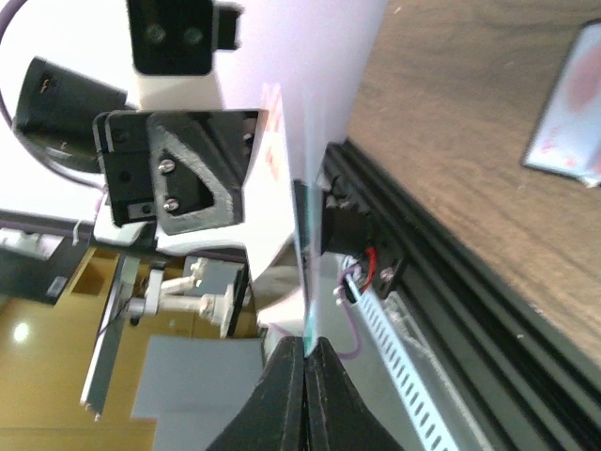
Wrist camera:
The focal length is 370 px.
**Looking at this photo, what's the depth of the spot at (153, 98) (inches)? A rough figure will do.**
8 inches

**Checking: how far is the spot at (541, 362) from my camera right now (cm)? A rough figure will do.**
25 centimetres

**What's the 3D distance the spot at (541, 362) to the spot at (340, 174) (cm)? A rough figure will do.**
46 centimetres

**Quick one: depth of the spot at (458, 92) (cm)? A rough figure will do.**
38 centimetres

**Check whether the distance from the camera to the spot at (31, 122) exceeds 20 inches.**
no

